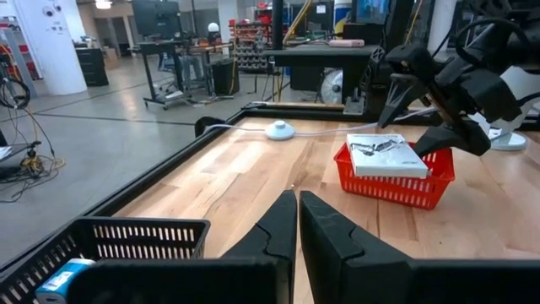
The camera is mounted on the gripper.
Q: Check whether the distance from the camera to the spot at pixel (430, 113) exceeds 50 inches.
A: No
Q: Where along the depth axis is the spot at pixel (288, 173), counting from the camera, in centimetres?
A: 50.6 centimetres
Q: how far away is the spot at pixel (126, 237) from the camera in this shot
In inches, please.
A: 12.2 inches
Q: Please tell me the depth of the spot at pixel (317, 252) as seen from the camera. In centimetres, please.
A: 7.6 centimetres
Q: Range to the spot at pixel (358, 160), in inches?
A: 14.5 inches
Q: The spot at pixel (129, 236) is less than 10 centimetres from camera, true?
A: No
